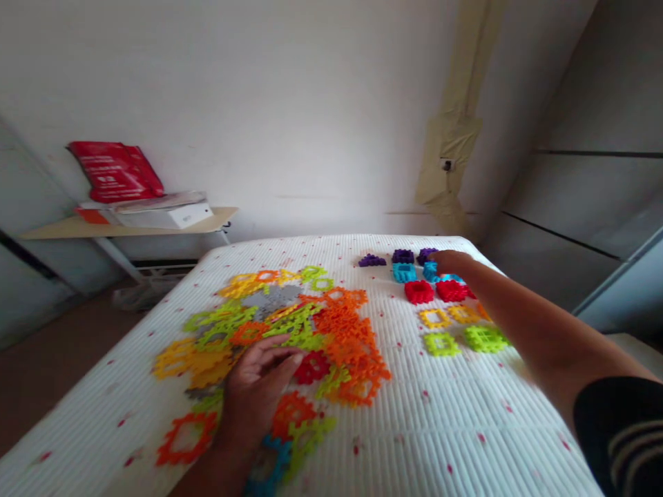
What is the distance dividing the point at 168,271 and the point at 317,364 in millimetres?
1834

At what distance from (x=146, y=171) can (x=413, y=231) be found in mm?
1517

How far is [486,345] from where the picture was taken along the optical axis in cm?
31.8

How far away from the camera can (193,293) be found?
21.89 inches

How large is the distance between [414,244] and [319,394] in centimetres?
54.9

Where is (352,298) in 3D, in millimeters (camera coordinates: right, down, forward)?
(50, 147, 483)

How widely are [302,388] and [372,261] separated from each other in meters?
0.368

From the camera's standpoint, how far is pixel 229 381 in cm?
26.8

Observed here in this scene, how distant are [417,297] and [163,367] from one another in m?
0.450

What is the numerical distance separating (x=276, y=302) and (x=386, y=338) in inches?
9.71

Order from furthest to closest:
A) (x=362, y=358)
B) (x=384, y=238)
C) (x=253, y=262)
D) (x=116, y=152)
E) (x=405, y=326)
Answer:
1. (x=116, y=152)
2. (x=384, y=238)
3. (x=253, y=262)
4. (x=405, y=326)
5. (x=362, y=358)

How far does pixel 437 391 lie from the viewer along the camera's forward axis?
0.292m

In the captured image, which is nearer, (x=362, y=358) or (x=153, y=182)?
(x=362, y=358)

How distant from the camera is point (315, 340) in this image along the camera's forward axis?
1.286 feet

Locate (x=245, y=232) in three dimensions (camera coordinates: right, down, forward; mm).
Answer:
(-492, -127, 1376)

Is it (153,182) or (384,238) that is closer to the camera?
(384,238)

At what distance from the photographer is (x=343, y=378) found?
31.7 centimetres

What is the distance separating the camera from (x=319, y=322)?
42.4 centimetres

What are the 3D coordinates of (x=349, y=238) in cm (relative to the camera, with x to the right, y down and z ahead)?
(6.7, -4.7, 75.8)

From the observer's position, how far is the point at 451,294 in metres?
0.428

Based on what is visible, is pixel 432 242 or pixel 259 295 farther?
pixel 432 242

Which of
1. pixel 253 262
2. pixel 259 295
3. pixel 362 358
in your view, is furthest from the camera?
pixel 253 262

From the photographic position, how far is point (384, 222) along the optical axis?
50.31 inches
